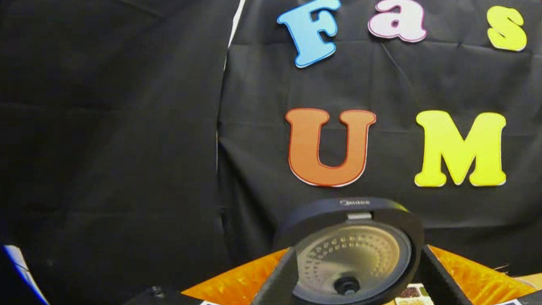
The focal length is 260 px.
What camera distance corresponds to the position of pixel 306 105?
0.92 m

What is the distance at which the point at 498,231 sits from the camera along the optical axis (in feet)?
1.98

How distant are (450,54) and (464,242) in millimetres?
817

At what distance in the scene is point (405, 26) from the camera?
0.77m

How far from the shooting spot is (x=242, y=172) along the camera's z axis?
0.95m

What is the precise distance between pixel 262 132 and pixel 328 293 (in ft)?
2.33

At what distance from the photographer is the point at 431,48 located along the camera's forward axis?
73.5cm

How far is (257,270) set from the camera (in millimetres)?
130

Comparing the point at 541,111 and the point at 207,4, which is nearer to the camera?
the point at 541,111

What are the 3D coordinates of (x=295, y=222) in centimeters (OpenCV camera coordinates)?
(2.5, 9.2, 28.8)

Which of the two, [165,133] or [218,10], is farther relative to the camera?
[218,10]

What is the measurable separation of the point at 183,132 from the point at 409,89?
0.83m

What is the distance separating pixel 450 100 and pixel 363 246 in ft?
2.46

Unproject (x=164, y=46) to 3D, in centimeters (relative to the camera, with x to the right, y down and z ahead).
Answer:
(-43.2, -41.0, 81.0)

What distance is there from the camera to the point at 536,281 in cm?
37.7

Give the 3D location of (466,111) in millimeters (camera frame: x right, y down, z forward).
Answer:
(681, -165, 699)

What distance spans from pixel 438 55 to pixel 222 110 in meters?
0.87

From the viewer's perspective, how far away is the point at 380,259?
0.31m

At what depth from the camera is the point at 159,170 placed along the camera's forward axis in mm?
825

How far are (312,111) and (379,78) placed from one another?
0.28 meters
